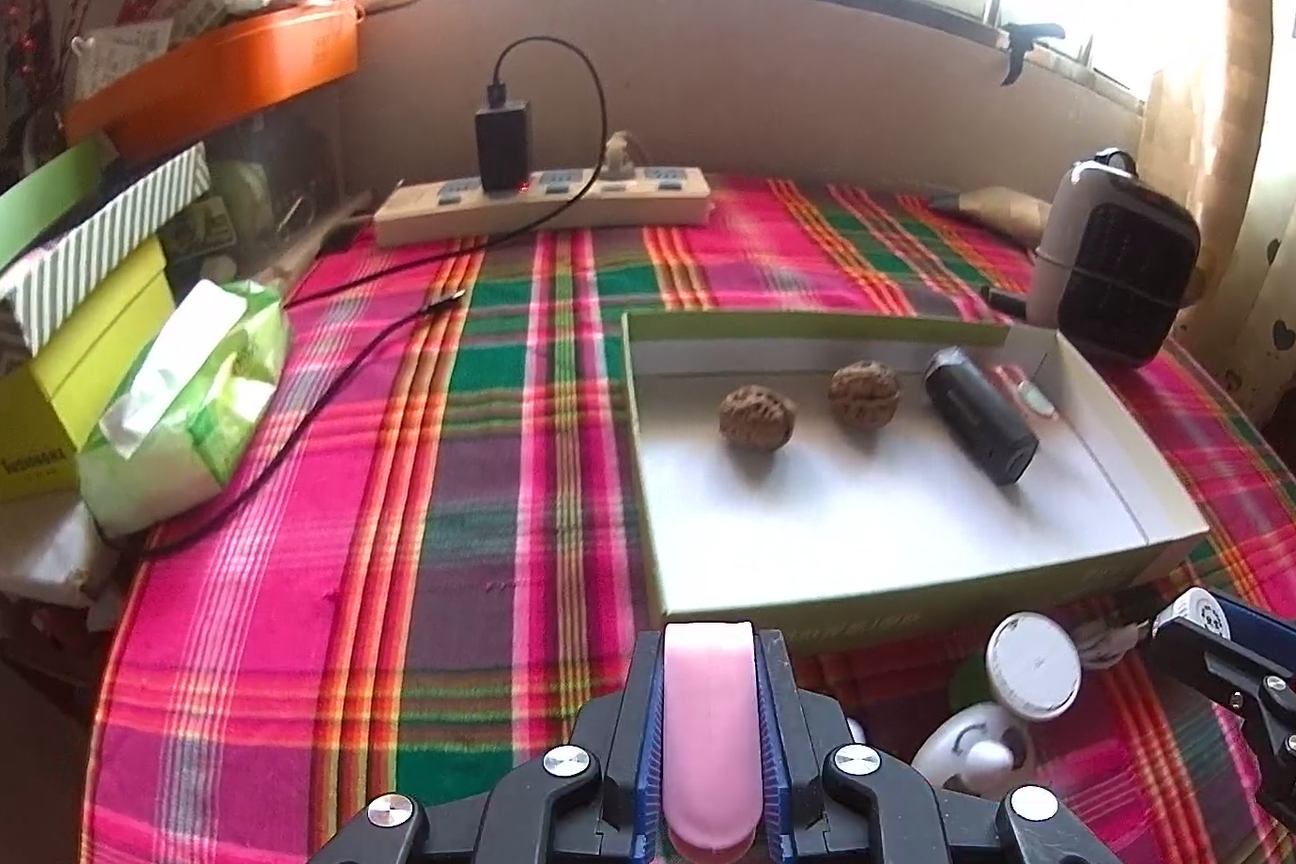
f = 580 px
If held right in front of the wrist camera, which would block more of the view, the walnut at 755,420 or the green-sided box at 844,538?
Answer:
the green-sided box
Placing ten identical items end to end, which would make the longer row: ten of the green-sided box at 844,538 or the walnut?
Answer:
the green-sided box
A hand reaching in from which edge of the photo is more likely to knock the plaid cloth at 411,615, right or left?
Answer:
left
